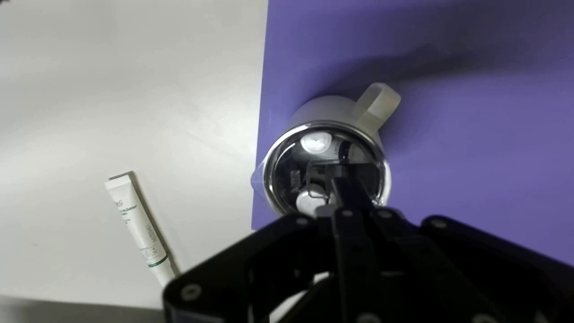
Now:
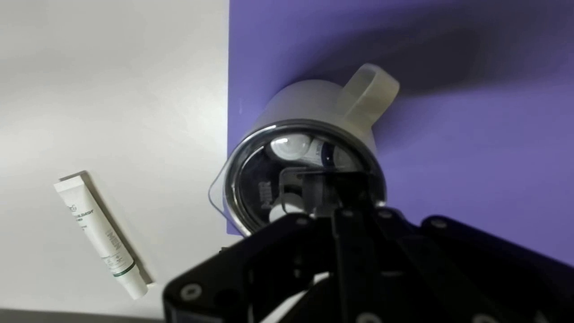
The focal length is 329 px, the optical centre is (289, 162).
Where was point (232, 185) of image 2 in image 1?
[269, 173]
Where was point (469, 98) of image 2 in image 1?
[462, 111]
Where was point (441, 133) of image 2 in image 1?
[439, 140]
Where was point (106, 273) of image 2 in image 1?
[143, 264]
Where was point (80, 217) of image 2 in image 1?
[125, 211]
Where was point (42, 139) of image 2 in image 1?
[98, 143]
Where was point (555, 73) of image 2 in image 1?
[532, 91]
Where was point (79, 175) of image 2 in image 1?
[127, 174]
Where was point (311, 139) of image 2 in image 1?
[332, 136]
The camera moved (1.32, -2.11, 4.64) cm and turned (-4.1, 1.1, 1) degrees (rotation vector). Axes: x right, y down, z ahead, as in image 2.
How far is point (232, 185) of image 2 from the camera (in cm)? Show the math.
In image 1: (269, 173)
Lens distortion: small
Without the rotation = (269, 173) rotated by (4.1, -1.1, -1) degrees = (263, 150)
Shift in y = 150 - 185 = -35 px
Pixels from centre = 150 - 162 = -12 px
Depth = (focal length × move down - pixels from centre × move ahead) / shift = (329 × (-2.11) - (-12) × 4.64) / (-35) = (-694.19 - (-55.68)) / (-35) = -638.51 / (-35) = 18.2 cm
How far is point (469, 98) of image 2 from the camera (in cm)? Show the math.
In image 1: (462, 111)
Lens distortion: small
Without the rotation = (462, 111) rotated by (4.1, -1.1, -1) degrees = (455, 84)
Shift in x = 455 - 469 = -14 px
Pixels from centre = 455 - 289 = 166 px
Depth = (focal length × move right - pixels from centre × move ahead) / shift = (329 × 1.32 - 166 × 4.64) / (-14) = (434.28 - 770.24) / (-14) = -335.96 / (-14) = 24.0 cm
